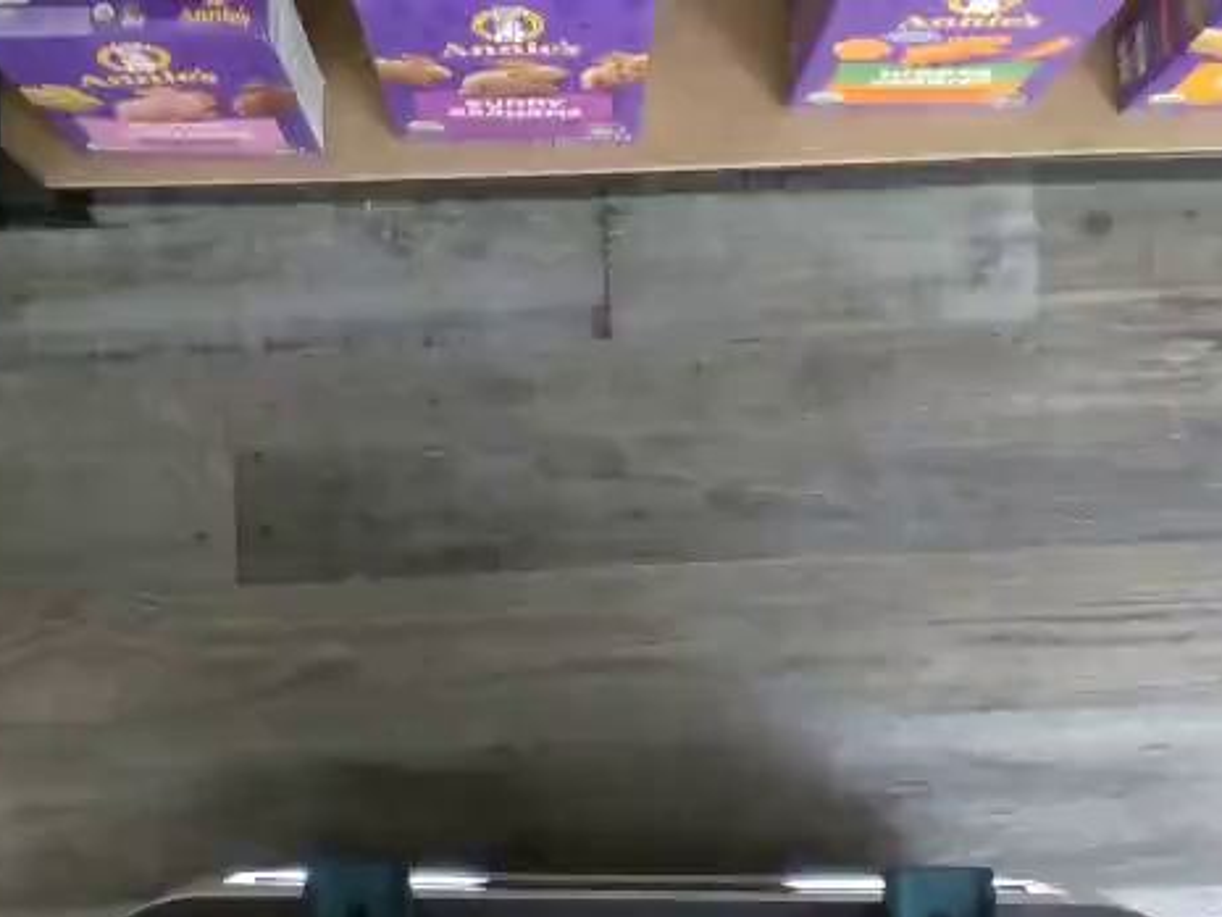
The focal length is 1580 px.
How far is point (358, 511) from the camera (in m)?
0.990
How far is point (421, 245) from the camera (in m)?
0.992
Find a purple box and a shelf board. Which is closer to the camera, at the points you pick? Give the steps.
Purple box: pixel (135, 77), depth ≈ 77.9 cm
Shelf board: pixel (721, 116), depth ≈ 91.9 cm
Compare the depths: 77.9 < 91.9
Answer: purple box
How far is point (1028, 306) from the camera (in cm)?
98.3
